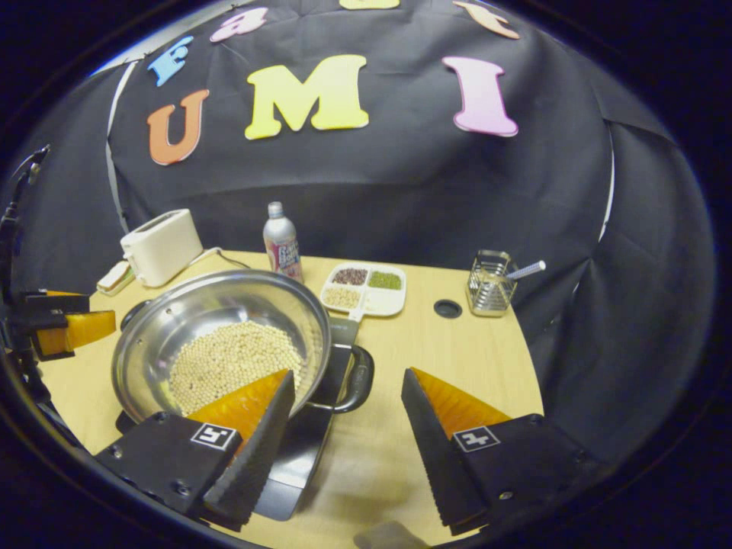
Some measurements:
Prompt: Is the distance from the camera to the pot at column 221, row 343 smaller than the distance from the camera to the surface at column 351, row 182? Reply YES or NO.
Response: YES

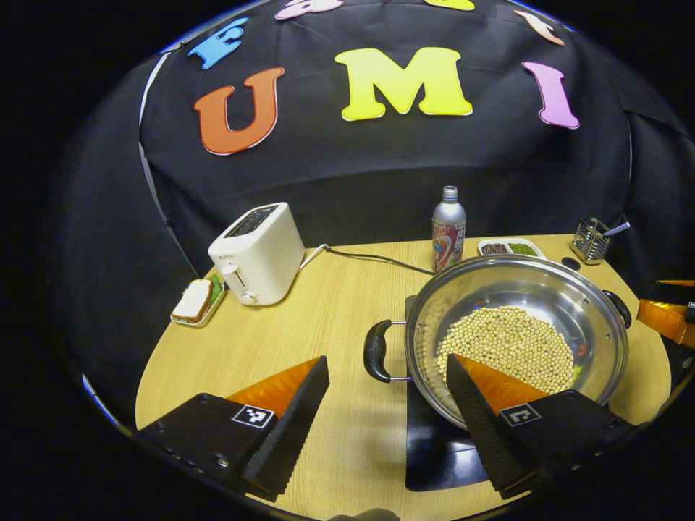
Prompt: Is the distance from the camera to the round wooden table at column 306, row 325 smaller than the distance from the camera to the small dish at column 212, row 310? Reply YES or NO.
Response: YES

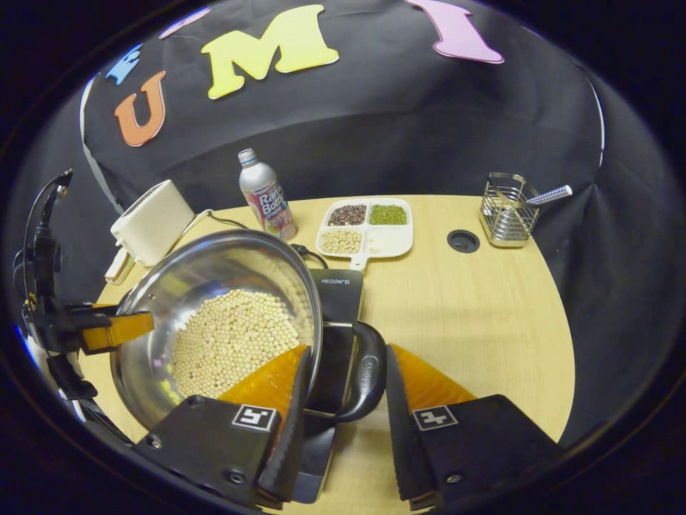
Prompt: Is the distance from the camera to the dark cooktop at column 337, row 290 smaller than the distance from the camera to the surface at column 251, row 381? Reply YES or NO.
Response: NO

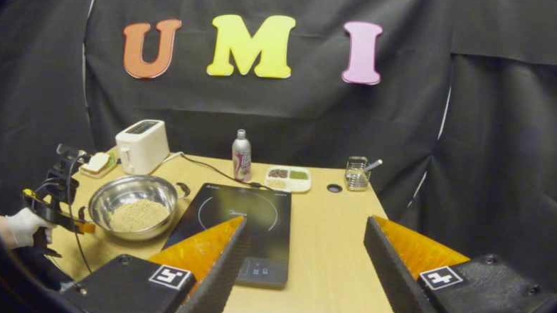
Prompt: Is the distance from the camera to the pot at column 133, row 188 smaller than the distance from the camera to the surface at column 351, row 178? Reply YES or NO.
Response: YES

